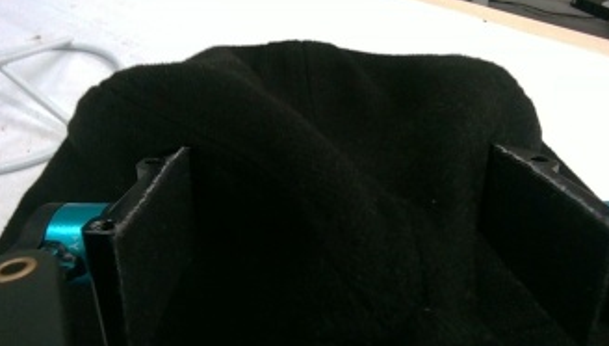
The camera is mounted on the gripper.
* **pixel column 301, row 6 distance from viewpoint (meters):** 0.356
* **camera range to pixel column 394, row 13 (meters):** 0.346
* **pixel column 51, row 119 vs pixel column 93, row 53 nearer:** pixel column 51, row 119
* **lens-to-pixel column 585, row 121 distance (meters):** 0.261
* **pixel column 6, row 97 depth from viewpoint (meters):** 0.274
